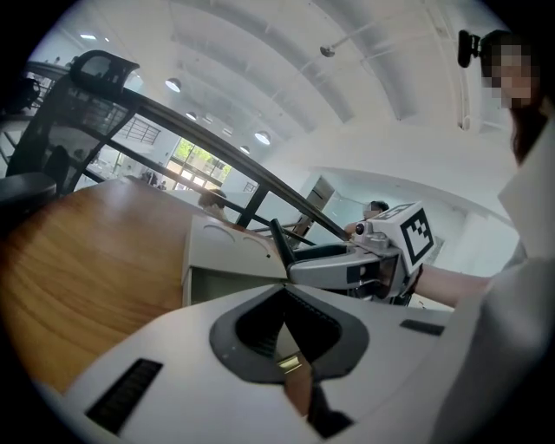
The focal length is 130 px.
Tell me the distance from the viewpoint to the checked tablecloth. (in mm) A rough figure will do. I can't see the checked tablecloth here.
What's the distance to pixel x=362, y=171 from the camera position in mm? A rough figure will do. I'd say 1881 millimetres.
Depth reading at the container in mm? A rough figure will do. Looks like 257 millimetres.
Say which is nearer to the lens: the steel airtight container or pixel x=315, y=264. I can't answer that: there isn't a steel airtight container in the photo.
